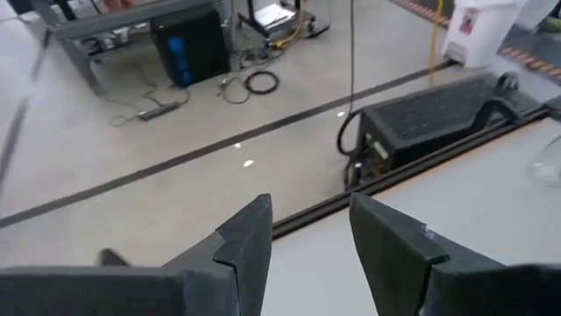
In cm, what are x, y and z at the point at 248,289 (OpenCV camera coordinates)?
(-0.8, 3.2, 7.0)

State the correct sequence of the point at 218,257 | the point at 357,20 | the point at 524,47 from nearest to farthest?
the point at 218,257 → the point at 524,47 → the point at 357,20

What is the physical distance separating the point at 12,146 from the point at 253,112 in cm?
168.4

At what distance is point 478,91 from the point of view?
108.6 cm

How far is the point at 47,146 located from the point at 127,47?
926 millimetres

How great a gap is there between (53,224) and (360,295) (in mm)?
1728

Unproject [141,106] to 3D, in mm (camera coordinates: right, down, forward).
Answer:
(-1070, -409, 2140)

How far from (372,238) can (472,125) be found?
0.676 m

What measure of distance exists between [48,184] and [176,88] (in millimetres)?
1084

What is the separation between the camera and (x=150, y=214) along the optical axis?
4.876 feet

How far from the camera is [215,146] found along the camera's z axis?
181.2cm

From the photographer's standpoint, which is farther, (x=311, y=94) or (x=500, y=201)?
(x=311, y=94)

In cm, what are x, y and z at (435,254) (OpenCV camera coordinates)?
(3.3, 2.0, 6.2)

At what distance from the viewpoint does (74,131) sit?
200.5cm

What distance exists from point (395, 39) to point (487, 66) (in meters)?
0.758

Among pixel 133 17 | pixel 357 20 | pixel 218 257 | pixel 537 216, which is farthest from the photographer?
pixel 357 20

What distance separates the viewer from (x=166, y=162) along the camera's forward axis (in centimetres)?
174.2

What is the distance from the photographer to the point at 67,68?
8.552 ft

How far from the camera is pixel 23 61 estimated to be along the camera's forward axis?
107.41 inches

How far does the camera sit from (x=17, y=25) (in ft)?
10.842

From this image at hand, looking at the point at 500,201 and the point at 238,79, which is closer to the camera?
the point at 500,201

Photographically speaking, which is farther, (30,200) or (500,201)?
(30,200)

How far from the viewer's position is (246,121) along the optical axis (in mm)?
1936
